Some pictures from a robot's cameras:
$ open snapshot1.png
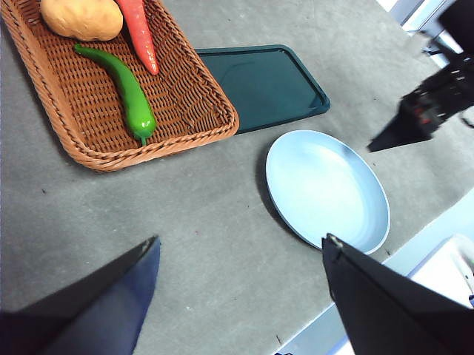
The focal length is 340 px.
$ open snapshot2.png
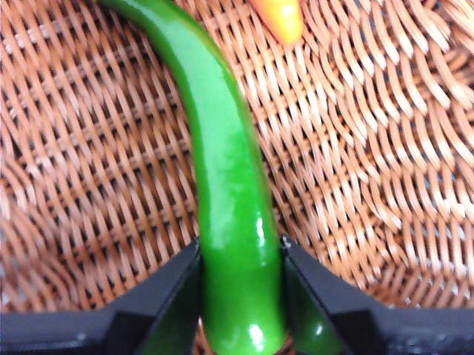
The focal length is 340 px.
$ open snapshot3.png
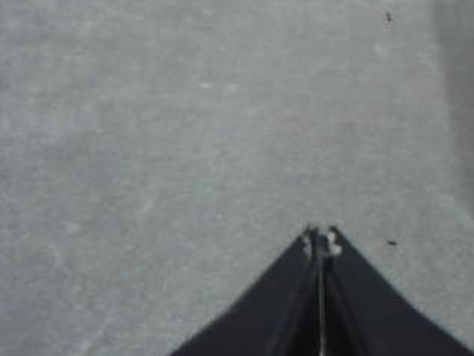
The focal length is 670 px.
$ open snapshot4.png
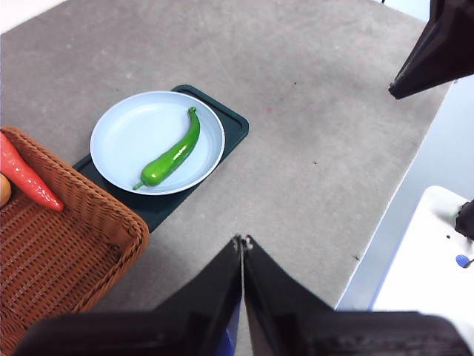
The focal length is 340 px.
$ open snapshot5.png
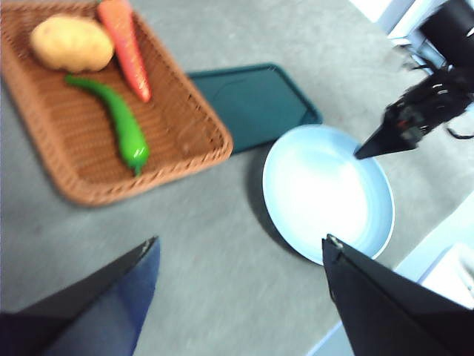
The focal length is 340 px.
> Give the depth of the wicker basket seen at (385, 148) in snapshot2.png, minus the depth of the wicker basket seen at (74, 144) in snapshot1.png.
-0.16 meters.
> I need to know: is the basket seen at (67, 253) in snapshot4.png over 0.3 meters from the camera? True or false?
True.
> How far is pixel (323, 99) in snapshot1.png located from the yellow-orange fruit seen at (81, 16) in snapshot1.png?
About 0.39 meters.
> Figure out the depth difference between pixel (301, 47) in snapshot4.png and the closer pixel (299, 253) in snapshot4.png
About 0.24 meters.
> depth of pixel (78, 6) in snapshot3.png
About 0.48 meters.
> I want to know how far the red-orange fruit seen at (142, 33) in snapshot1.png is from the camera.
About 0.44 meters.
